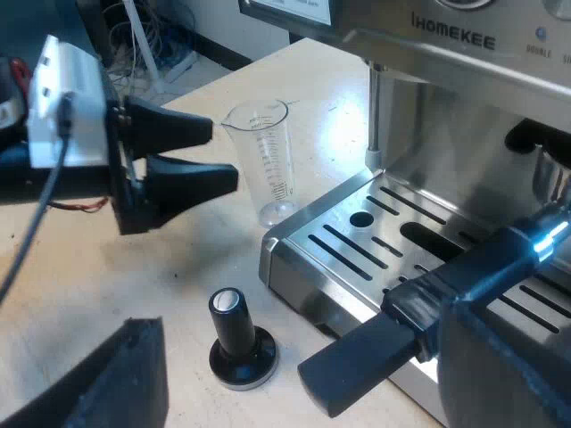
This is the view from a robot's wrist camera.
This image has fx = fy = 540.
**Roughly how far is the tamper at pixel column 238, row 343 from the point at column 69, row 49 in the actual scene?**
22.7 centimeters

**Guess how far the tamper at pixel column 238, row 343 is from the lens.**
38.0 centimeters

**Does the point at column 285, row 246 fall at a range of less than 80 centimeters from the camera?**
Yes

